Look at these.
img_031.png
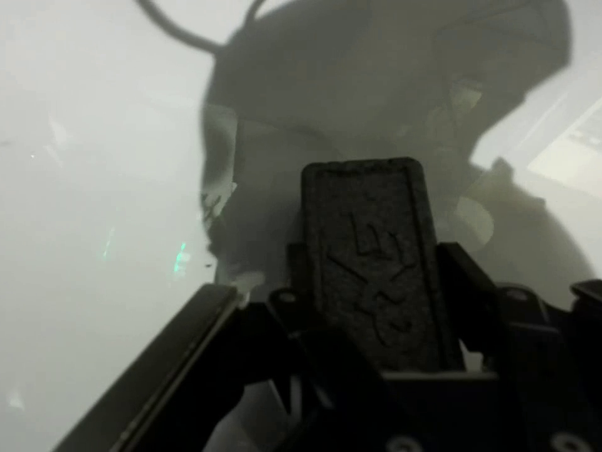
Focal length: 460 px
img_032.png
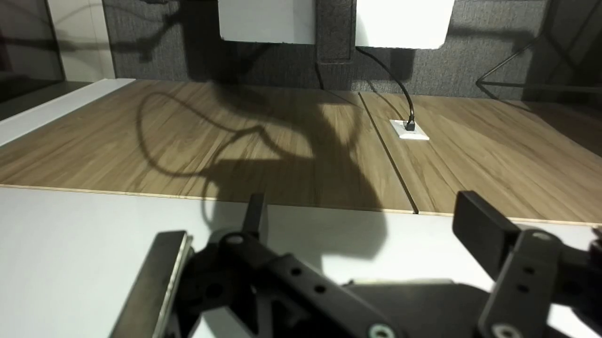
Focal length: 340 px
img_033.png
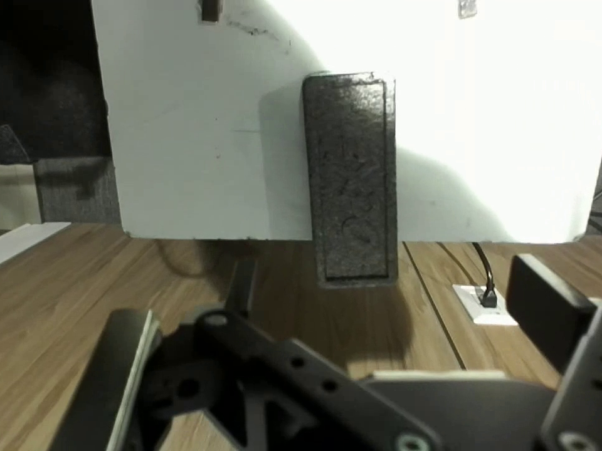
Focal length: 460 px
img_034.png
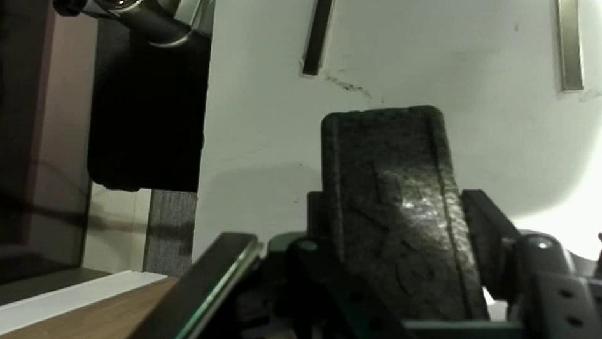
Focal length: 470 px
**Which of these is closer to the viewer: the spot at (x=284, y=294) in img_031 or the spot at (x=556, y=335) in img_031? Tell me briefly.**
The spot at (x=556, y=335) in img_031, it seems.

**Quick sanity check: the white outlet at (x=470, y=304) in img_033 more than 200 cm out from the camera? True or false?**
False

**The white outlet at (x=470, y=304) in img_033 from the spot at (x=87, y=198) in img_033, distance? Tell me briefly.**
About 104.4 cm, straight-line.

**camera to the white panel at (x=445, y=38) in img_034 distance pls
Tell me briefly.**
26.7 cm from the camera.

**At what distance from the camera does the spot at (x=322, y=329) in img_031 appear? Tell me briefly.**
10.2 cm.

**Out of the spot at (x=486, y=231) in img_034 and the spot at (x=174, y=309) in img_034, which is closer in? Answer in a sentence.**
I'd say the spot at (x=174, y=309) in img_034.

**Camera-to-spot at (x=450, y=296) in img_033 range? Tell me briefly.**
Roughly 87.5 cm.

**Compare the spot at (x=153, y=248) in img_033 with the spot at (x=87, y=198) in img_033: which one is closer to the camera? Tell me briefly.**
The spot at (x=153, y=248) in img_033.

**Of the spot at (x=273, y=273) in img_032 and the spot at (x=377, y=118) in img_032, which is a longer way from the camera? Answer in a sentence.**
It's the spot at (x=377, y=118) in img_032.

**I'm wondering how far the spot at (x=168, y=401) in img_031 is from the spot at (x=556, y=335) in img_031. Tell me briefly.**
About 8.2 cm apart.

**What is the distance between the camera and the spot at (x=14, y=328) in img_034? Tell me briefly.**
Looks like 90.8 cm.

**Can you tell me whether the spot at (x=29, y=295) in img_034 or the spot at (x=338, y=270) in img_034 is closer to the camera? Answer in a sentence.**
That's the spot at (x=338, y=270) in img_034.

